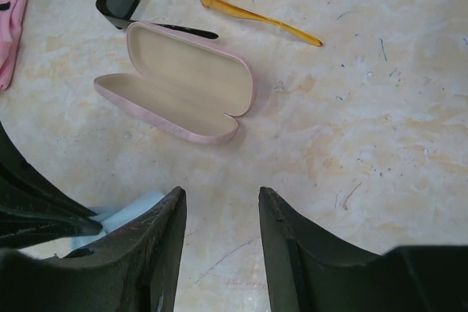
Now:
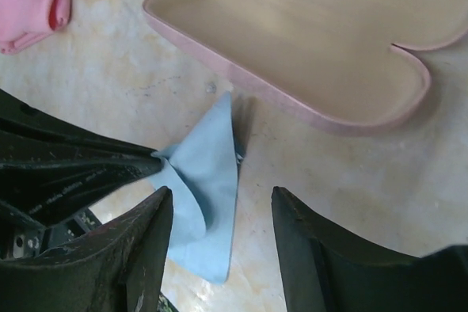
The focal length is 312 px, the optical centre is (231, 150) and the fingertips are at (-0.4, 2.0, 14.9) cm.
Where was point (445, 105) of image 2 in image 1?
[247, 140]
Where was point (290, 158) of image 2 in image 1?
[175, 172]
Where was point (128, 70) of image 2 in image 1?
[62, 124]
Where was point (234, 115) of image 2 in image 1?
[142, 151]
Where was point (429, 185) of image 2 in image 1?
[242, 177]
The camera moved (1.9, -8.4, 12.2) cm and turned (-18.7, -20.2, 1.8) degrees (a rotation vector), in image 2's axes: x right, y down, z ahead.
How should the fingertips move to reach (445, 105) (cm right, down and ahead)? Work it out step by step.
Same point in image 1: (247, 140)
Lens distortion: small
Without the rotation = (247, 140) rotated by (18.7, 20.2, -1.8) degrees = (369, 24)
Parallax in y = 24 - 105 = -81 px
Pixels from centre = 24 - 150 = -126 px
Depth = (focal length * move down - pixels from centre * move ahead) / parallax = (312 * (-8.4) - (-126) * 12.2) / (-81) = (-2620.8 - (-1537.2)) / (-81) = -1083.6 / (-81) = 13.4 cm
Right of the camera = (x - centre x) * depth / focal length = (445 - 231) * 13.4 / 312 = 9.2 cm
Down from the camera = (y - centre y) * depth / focal length = (105 - 150) * 13.4 / 312 = -1.9 cm
Offset = (right, down, depth) - fingertips = (9.2, -1.9, 13.4) - (-0.4, 2.0, 14.9) = (9.6, -3.9, -1.5) cm
Between the fingers? no
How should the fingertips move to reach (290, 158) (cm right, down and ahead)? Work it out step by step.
Same point in image 1: (175, 172)
Lens distortion: small
Without the rotation = (175, 172) rotated by (18.7, 20.2, -1.8) degrees = (286, 67)
Parallax in y = 67 - 158 = -91 px
Pixels from centre = 67 - 150 = -83 px
Depth = (focal length * move down - pixels from centre * move ahead) / parallax = (312 * (-8.4) - (-83) * 12.2) / (-91) = (-2620.8 - (-1012.6)) / (-91) = -1608.2 / (-91) = 17.7 cm
Right of the camera = (x - centre x) * depth / focal length = (290 - 231) * 17.7 / 312 = 3.3 cm
Down from the camera = (y - centre y) * depth / focal length = (158 - 150) * 17.7 / 312 = 0.5 cm
Offset = (right, down, depth) - fingertips = (3.3, 0.5, 17.7) - (-0.4, 2.0, 14.9) = (3.7, -1.5, 2.8) cm
Between the fingers? no
